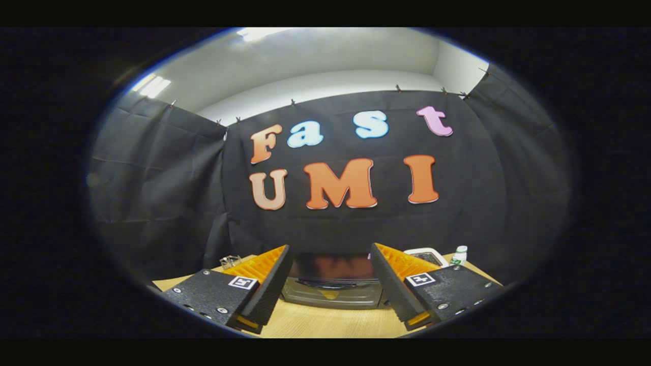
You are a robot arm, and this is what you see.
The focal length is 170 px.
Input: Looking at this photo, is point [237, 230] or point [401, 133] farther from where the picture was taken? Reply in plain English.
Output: Point [237, 230] is farther.
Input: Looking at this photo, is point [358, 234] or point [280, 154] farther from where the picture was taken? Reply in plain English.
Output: Point [280, 154] is farther.
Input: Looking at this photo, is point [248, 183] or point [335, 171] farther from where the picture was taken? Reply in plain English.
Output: Point [248, 183] is farther.
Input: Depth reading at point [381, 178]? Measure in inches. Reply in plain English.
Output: Approximately 34.1 in.
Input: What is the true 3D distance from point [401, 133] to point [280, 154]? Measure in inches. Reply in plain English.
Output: Best guess: 30.2 in.
